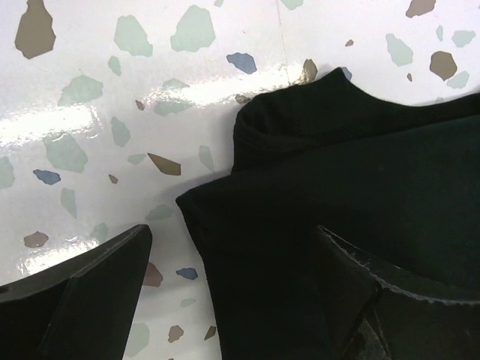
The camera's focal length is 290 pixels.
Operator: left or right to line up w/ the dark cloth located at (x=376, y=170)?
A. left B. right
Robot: B. right
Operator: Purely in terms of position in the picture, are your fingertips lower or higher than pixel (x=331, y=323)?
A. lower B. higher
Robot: B. higher
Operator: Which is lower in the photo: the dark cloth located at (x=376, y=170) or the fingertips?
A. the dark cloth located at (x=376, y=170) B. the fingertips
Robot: B. the fingertips
